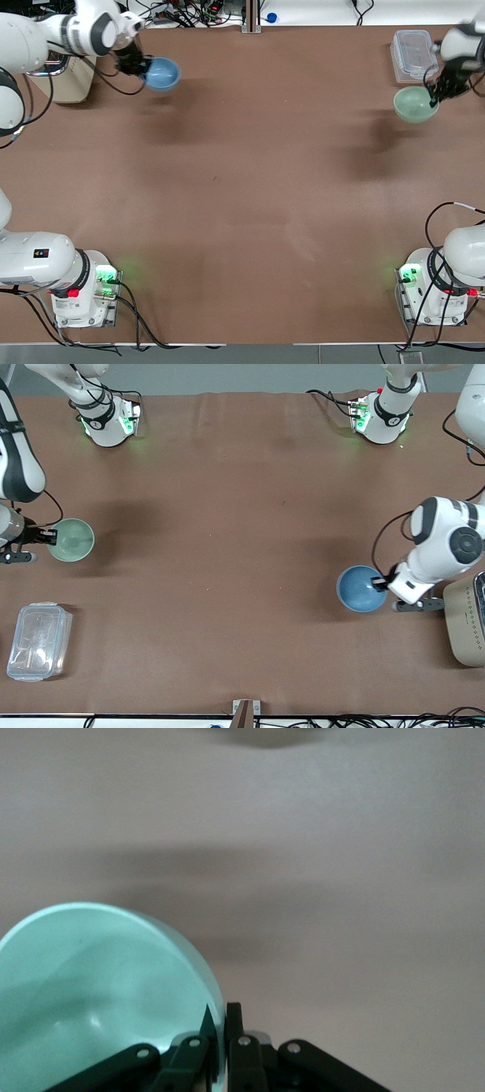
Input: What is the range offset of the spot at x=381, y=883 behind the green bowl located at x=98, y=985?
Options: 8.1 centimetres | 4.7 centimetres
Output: 8.1 centimetres
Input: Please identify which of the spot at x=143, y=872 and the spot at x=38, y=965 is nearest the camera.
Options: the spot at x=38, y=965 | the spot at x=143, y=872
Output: the spot at x=38, y=965
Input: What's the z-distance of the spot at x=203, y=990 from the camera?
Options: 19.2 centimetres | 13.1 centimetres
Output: 13.1 centimetres
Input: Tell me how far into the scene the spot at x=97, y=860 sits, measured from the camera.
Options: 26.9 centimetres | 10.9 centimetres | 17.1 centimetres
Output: 26.9 centimetres
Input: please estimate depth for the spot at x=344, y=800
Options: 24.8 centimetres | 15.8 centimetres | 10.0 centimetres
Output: 24.8 centimetres
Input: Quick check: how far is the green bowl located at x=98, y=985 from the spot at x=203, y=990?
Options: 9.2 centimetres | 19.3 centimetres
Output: 9.2 centimetres
